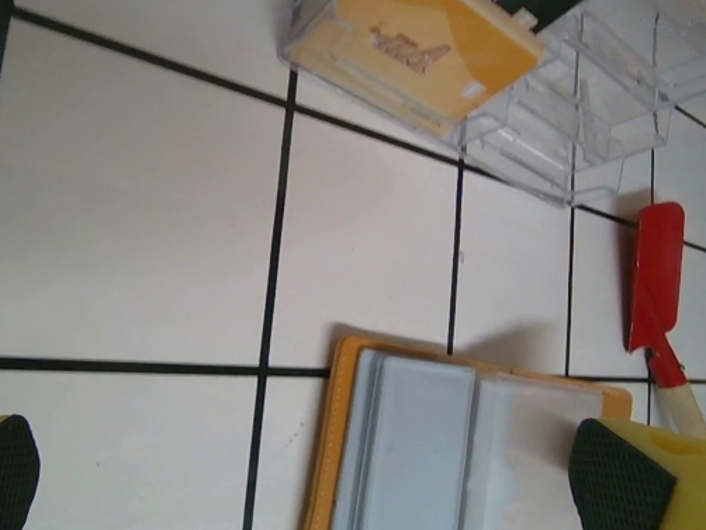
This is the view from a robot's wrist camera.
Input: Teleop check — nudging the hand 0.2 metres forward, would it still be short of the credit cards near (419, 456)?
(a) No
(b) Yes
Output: (a) No
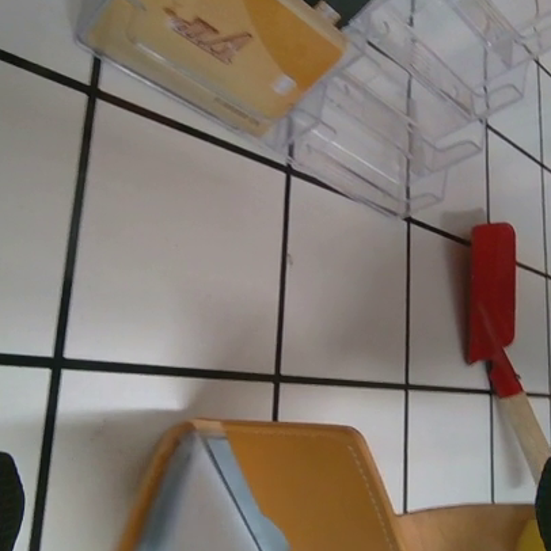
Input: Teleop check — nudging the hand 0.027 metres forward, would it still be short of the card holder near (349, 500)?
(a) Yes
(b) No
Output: (a) Yes
